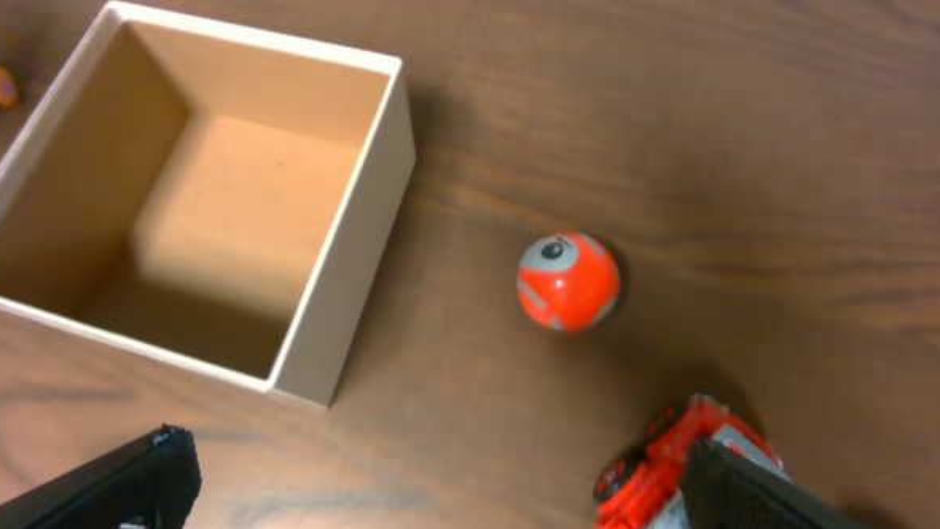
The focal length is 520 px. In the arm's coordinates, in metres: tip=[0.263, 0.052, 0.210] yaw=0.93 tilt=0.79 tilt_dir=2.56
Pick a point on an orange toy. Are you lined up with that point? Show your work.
Orange toy: at (569, 276)
Going straight down, the gripper lands at: (459, 478)
Error right in the picture: about 0.061 m
Error up in the picture: about 0.103 m
Picture right, in the arm's axes = (cos(yaw), sin(yaw)) = (cos(0.93), sin(0.93)) = (0.598, 0.802)
Picture up, in the arm's axes = (-sin(yaw), cos(yaw)) = (-0.802, 0.598)
Move = error right * picture right + error up * picture up = 0.061 * (0.598, 0.802) + 0.103 * (-0.802, 0.598) = (-0.046, 0.111) m
Target = tip + move = (0.263, 0.052) + (-0.046, 0.111) = (0.217, 0.163) m
Distance to move = sqrt((-0.046)^2 + 0.111^2) = 0.120 m
Lined up (within 0.02 m)? 0.120 >= 0.02, so no
